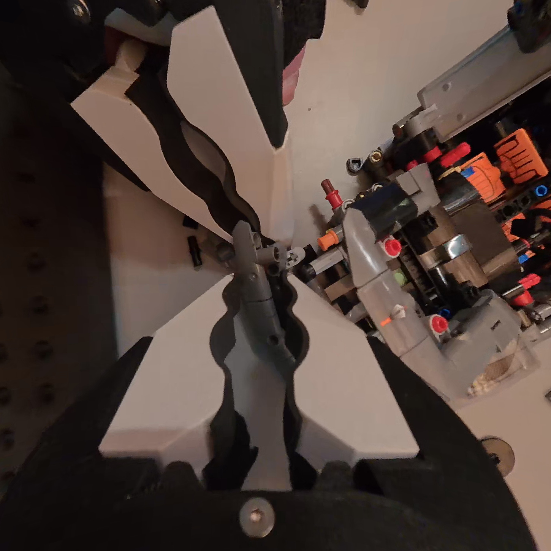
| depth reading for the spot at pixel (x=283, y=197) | 13.2 cm |
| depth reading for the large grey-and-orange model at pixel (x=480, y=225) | 13.7 cm |
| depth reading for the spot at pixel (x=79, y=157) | 16.1 cm |
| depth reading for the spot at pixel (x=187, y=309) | 10.3 cm |
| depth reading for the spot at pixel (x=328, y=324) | 9.9 cm |
